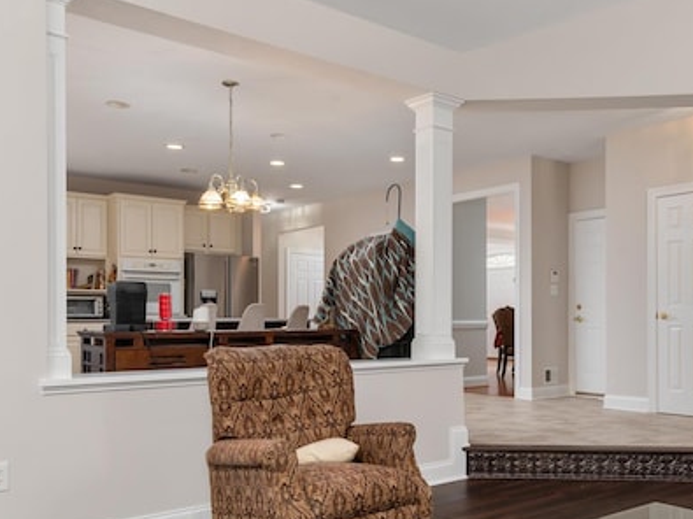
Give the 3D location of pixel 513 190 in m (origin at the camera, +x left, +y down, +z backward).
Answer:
(-1.77, -0.73, -7.65)

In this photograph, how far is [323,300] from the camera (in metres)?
5.04

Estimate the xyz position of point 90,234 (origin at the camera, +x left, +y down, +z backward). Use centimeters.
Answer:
(291, -27, -878)

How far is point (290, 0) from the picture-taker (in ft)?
13.9

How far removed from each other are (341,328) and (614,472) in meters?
2.03

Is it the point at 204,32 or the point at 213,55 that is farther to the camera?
the point at 213,55

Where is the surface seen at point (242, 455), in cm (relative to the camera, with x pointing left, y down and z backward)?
(40, 76, -281)

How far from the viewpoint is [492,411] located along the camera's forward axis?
6537 millimetres

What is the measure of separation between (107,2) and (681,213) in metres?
4.88

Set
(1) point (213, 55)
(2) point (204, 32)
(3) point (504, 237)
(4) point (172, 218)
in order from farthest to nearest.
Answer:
(3) point (504, 237) → (4) point (172, 218) → (1) point (213, 55) → (2) point (204, 32)

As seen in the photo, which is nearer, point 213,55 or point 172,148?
point 213,55

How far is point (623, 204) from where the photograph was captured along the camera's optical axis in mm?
6753

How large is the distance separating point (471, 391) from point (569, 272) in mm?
1783

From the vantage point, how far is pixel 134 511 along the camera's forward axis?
11.2ft

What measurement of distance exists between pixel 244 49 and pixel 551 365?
4.85 m

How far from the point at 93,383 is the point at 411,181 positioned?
623cm

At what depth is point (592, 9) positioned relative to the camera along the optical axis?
4675mm

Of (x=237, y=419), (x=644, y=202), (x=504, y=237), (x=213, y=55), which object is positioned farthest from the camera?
(x=504, y=237)

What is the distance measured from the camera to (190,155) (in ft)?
26.1

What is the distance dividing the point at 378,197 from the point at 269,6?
18.4 feet

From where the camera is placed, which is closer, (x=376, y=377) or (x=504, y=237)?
(x=376, y=377)

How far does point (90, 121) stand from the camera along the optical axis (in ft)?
22.2

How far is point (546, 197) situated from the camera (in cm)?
761
